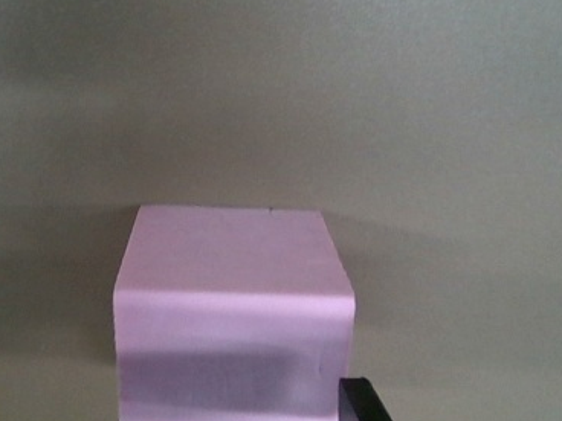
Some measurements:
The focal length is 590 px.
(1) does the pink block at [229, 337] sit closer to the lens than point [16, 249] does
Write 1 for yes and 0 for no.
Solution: 1
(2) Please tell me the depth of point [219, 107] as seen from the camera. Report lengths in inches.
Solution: The camera is 7.4 inches from point [219, 107].
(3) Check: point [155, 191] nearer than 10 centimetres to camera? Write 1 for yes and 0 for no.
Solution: 0
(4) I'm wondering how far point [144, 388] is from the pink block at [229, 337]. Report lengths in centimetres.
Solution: About 2.9 centimetres.
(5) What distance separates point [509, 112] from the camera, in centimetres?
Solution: 19.6 centimetres from the camera.
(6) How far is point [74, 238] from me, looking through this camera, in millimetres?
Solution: Roughly 203 millimetres.
